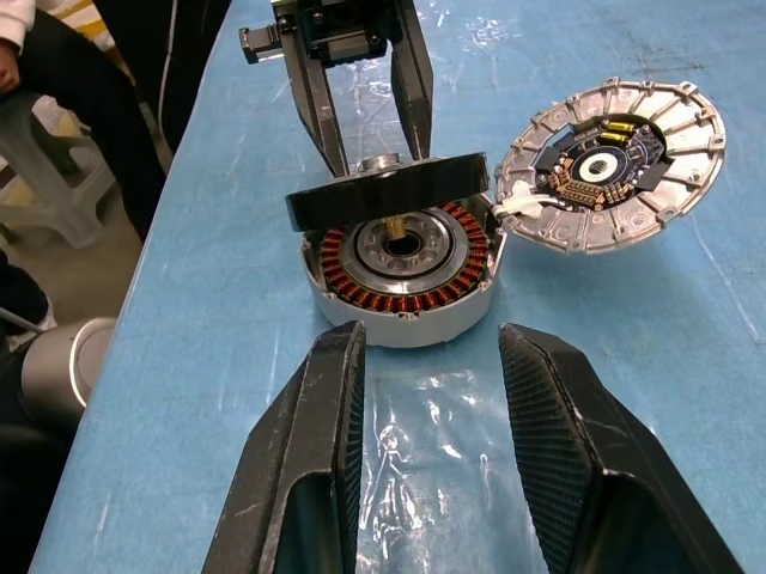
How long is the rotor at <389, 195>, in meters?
0.068 m
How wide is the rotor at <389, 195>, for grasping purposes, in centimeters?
1.5 cm
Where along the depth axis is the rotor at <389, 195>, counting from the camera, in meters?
0.148 m
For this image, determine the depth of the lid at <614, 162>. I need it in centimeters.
19.8 cm
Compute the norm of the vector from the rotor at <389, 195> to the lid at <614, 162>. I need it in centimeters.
11.2 cm
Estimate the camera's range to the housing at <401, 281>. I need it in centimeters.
20.1 cm
